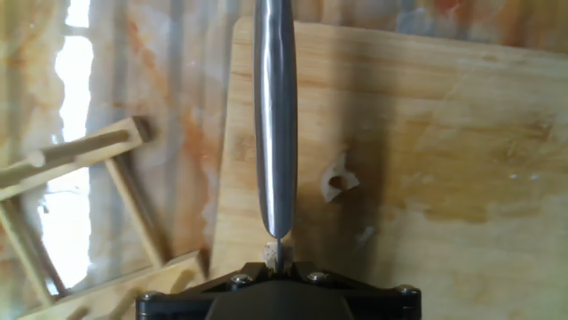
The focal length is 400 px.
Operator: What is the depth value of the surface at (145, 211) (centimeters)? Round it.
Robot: 31 cm
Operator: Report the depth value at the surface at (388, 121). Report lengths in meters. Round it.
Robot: 0.27 m
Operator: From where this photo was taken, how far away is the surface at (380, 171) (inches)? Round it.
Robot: 11 in
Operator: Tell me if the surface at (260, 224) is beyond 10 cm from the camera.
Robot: yep
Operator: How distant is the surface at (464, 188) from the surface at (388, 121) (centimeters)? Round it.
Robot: 7 cm
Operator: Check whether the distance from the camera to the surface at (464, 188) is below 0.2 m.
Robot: nope
